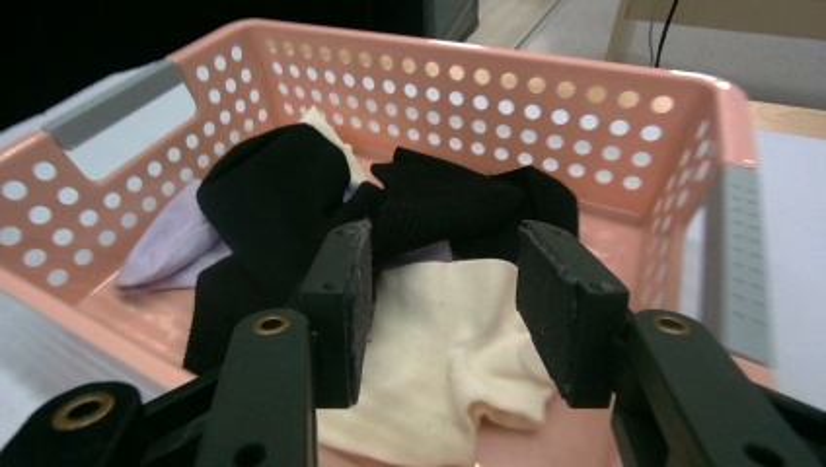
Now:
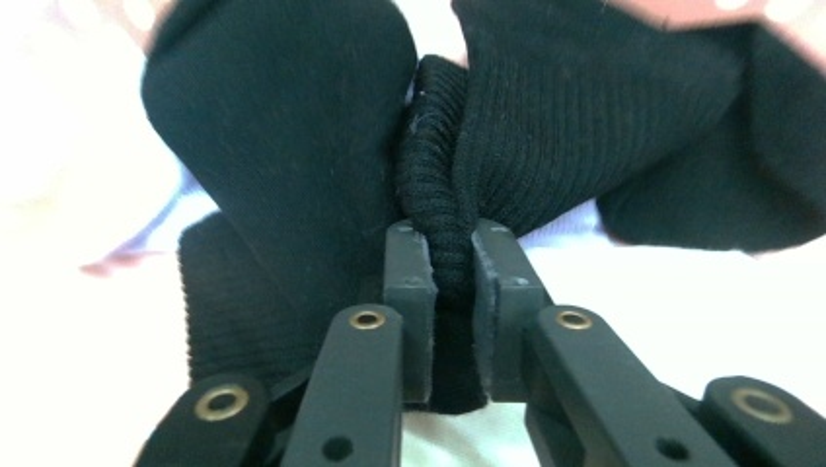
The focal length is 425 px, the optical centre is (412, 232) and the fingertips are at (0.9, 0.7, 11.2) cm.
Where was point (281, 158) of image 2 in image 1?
[271, 225]
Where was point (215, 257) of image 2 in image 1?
[222, 282]
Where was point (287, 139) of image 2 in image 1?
[276, 216]
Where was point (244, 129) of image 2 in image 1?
[253, 212]
